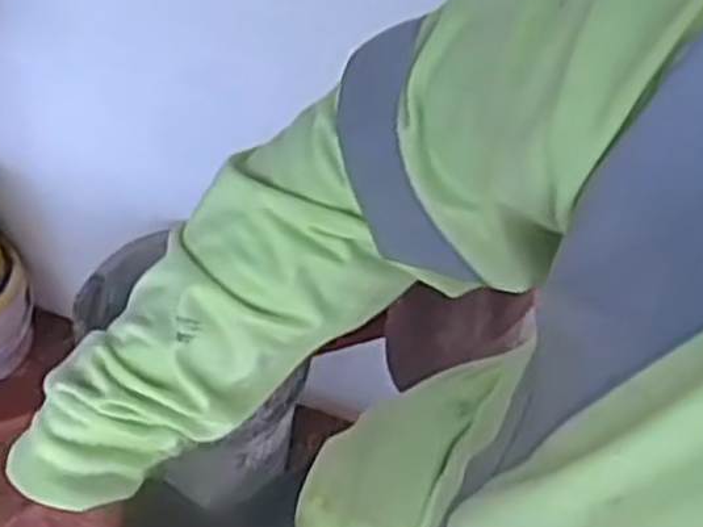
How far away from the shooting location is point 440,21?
344mm

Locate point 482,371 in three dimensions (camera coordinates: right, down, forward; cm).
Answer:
(7.3, 6.2, 55.9)

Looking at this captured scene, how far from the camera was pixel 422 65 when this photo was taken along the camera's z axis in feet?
1.14

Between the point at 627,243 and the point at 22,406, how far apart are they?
84.9cm

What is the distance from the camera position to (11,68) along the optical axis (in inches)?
48.57

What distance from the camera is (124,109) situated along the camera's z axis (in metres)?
1.33

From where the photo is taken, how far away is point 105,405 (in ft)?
1.35

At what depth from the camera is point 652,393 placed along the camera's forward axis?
221 millimetres

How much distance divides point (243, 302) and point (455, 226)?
0.11 metres

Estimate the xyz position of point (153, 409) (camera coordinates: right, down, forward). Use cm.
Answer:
(-9.2, 6.7, 42.2)

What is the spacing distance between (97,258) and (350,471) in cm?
105.6

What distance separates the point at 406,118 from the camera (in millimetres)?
351

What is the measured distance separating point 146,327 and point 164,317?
0.01 metres

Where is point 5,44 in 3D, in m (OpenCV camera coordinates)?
(-0.470, -0.299, 1.201)

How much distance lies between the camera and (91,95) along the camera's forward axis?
51.37 inches

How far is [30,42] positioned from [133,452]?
3.073 feet

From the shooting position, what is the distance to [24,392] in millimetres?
973
